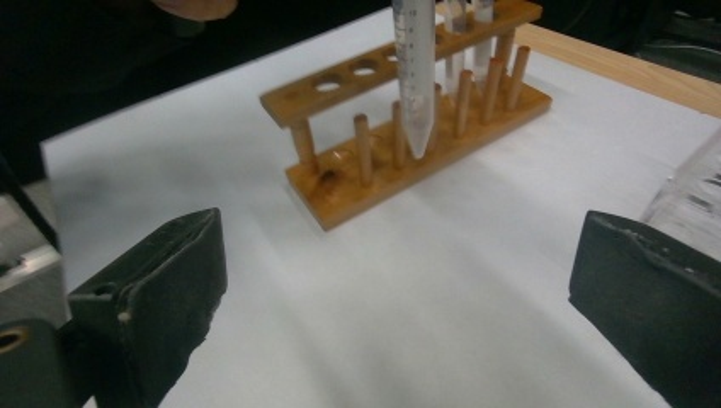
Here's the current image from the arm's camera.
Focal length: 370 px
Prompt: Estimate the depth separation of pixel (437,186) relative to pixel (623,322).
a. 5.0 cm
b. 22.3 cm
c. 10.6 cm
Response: b

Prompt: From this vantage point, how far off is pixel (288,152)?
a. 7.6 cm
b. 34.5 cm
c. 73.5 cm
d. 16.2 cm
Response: b

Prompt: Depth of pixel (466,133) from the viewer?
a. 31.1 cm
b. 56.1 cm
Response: a

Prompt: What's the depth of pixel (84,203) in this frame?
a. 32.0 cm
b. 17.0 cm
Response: a

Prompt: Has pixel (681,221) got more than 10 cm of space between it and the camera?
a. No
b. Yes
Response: b

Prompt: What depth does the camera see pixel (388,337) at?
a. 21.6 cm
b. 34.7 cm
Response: a

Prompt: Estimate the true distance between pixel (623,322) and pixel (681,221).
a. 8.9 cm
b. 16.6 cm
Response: b

